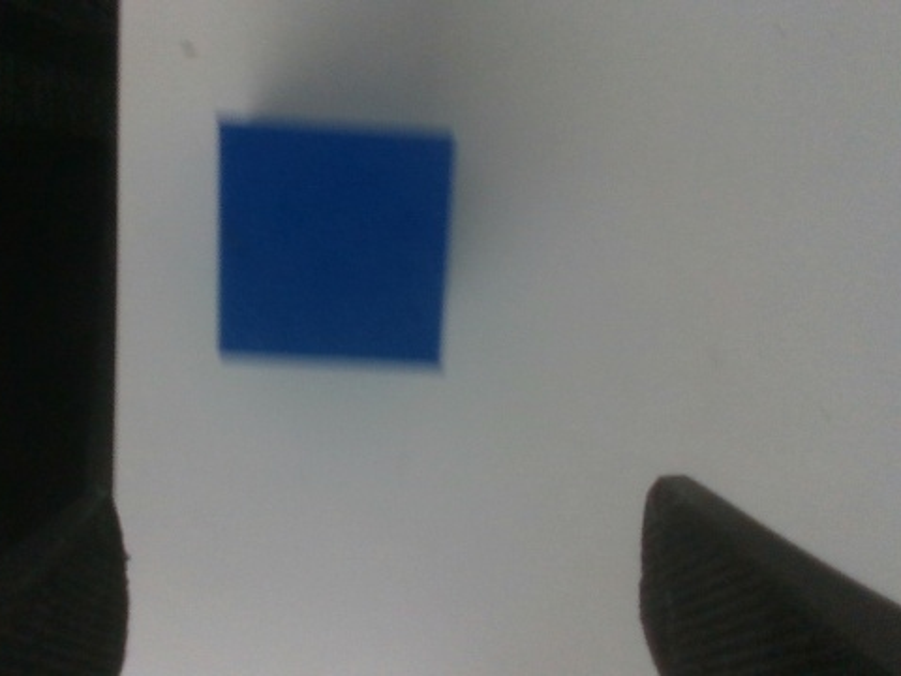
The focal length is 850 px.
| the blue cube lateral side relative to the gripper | Left |
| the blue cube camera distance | 17.8 centimeters |
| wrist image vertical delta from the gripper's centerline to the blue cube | Up by 3.3 centimeters |
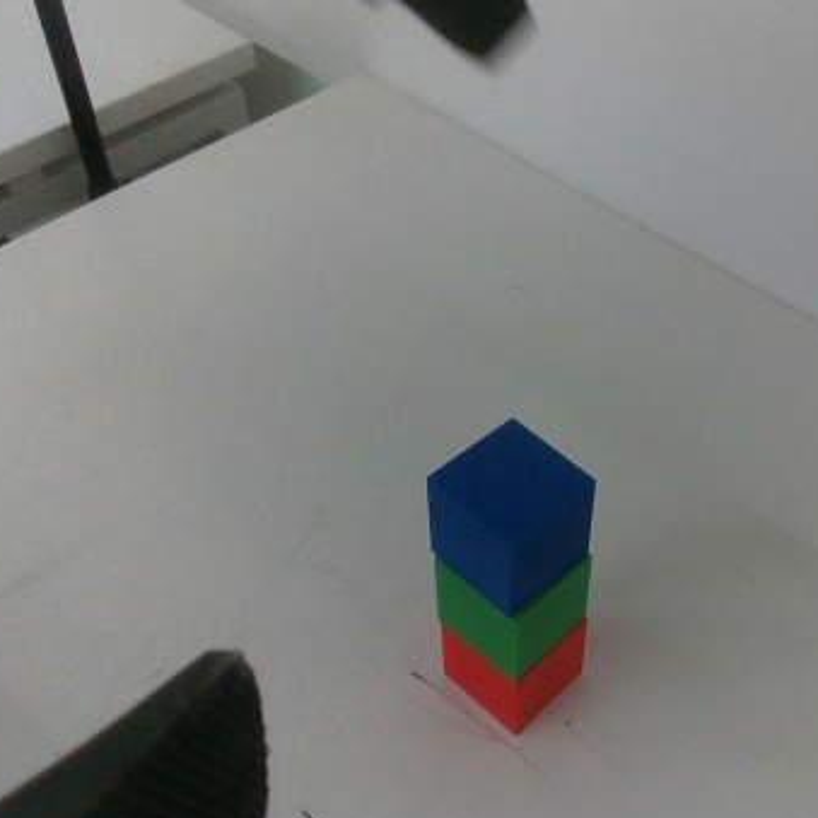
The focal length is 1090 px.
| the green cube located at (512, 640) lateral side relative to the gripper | Left |
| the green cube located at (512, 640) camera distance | 46.9 centimeters |
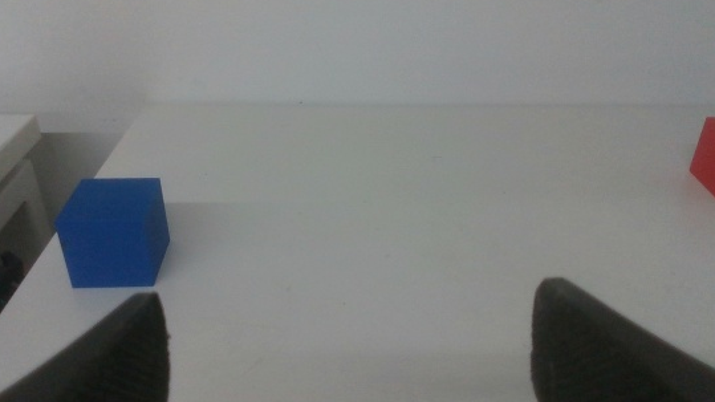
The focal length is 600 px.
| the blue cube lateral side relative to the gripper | Left |
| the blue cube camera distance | 36.0 centimeters |
